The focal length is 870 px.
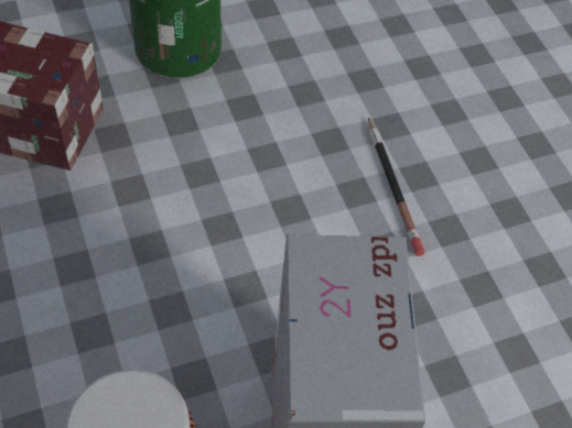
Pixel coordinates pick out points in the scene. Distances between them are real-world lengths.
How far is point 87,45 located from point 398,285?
13.31 inches

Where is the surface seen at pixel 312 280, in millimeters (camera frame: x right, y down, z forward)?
(13, 33, 437)

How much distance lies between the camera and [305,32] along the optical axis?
0.784m

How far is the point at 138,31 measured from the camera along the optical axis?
0.711m

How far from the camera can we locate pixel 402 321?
1.398ft

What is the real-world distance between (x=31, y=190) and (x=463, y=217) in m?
0.333

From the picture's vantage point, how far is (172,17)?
680 mm

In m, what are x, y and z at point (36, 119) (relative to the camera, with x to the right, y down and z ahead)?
(-0.180, -0.068, 0.635)

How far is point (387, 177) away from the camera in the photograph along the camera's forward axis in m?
0.688

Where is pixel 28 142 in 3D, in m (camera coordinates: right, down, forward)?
(-0.194, -0.054, 0.662)

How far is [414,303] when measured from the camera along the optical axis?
0.628 metres

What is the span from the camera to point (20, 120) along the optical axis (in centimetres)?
64.2

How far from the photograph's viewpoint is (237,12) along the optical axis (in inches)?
31.22

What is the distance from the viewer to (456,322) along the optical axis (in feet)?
2.036

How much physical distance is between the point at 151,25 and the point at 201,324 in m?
0.246
